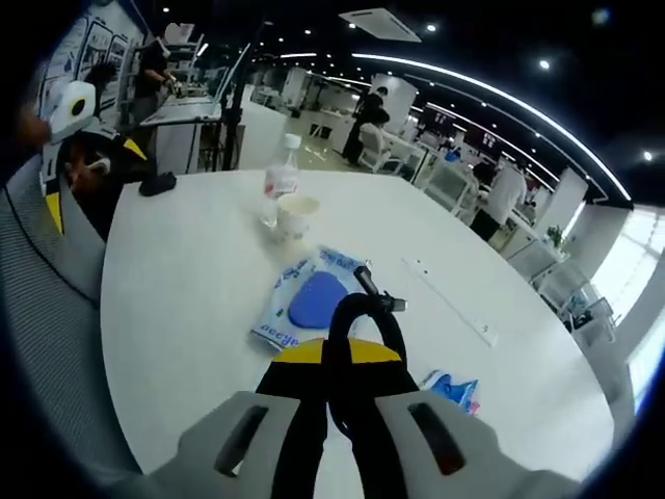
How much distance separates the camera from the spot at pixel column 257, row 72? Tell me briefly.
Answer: Roughly 4.40 m.
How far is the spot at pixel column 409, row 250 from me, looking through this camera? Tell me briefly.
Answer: 0.53 m or so.
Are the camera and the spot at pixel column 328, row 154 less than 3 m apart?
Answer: Nope
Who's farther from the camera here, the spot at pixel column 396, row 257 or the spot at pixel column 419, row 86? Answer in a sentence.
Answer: The spot at pixel column 419, row 86 is further away.
